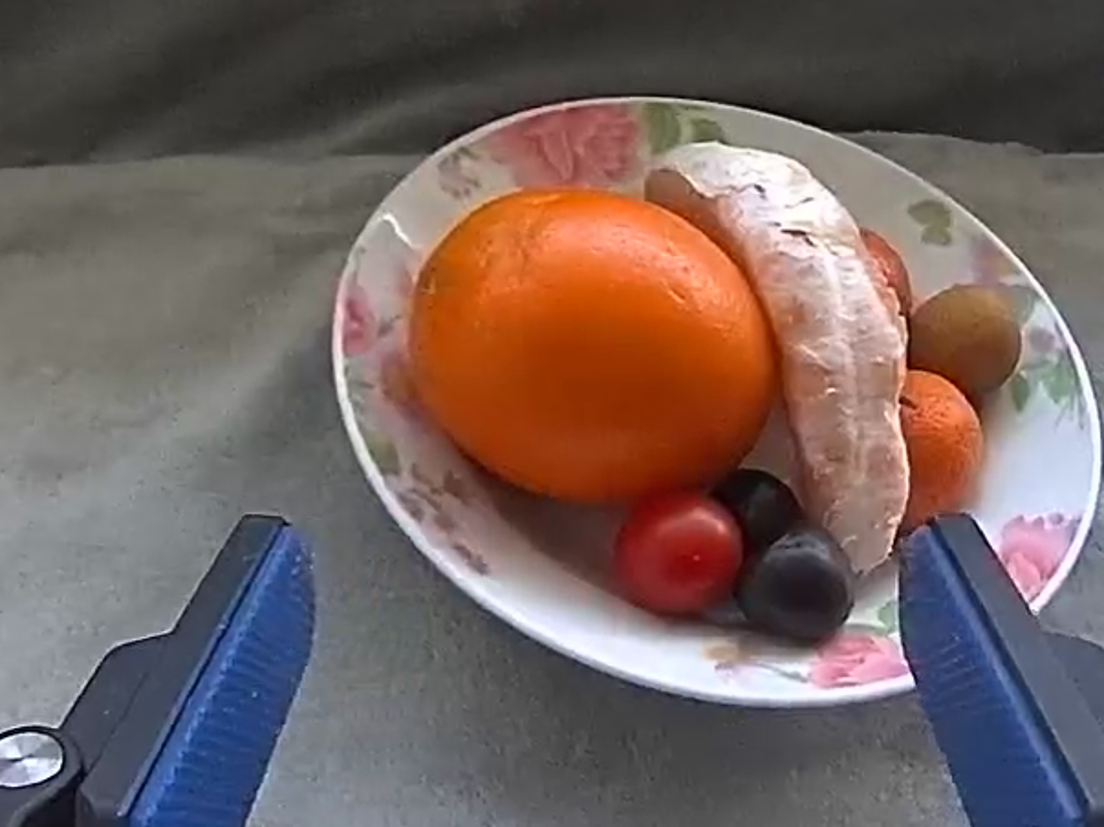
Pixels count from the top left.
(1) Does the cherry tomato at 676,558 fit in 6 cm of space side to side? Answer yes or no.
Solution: yes
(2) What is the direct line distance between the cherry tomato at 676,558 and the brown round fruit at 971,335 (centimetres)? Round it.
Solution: 10 cm
